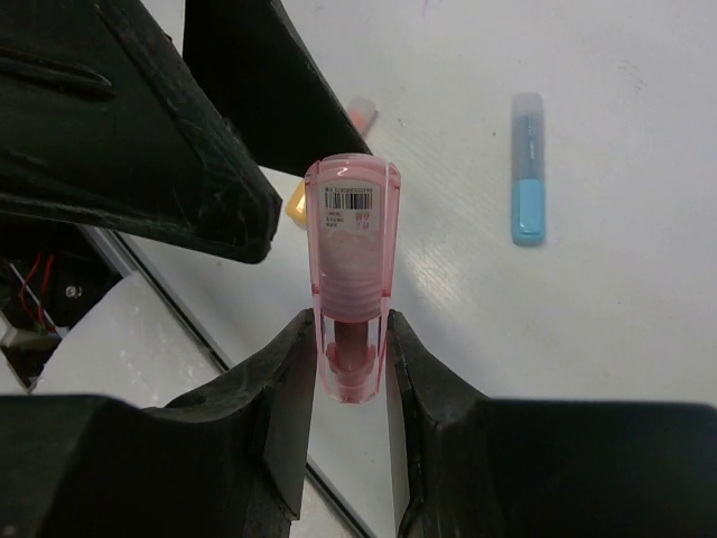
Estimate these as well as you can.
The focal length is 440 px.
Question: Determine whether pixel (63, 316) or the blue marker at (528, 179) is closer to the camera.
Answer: The blue marker at (528, 179)

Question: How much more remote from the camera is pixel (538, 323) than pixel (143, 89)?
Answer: 24.5cm

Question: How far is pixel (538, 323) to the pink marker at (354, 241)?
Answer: 23.5cm

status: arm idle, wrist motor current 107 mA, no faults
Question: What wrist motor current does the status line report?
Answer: 107 mA

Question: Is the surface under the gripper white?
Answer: Yes, it's white.

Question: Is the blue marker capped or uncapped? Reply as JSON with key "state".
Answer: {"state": "capped"}

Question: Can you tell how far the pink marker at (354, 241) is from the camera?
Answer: 12.4cm

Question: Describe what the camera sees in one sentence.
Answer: Black gripper fingers hold a translucent pink object with a barcode label above a white surface where a few highlighter-style markers lie.

